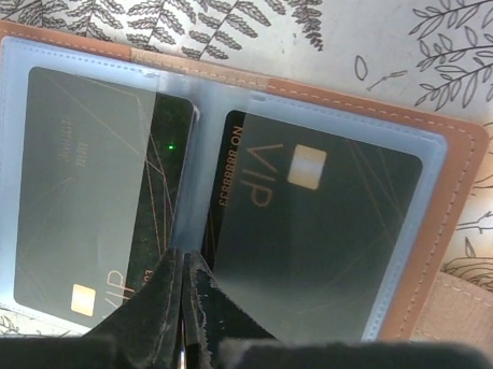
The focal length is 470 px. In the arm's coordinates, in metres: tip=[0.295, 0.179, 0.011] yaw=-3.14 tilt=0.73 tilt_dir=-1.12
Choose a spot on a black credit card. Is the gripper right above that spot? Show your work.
Black credit card: at (107, 129)
Spot straight below the gripper: (193, 254)
Gap right in the image ≈ -0.024 m
Gap up in the image ≈ 0.042 m
Image right, in the arm's axes = (cos(yaw), sin(yaw)) = (cos(-3.14), sin(-3.14)) = (-1.000, -0.002)
Image up, in the arm's axes = (-sin(yaw), cos(yaw)) = (0.002, -1.000)
Move = gap right · image right + gap up · image up = -0.024 · (-1.000, -0.002) + 0.042 · (0.002, -1.000) = (0.024, -0.042) m
New position = tip + move = (0.295, 0.179) + (0.024, -0.042) = (0.319, 0.137) m
Distance to move = √(0.024² + (-0.042)²) = 0.048 m
Lined up (within 0.02 m)? 0.048 ≥ 0.02, so no
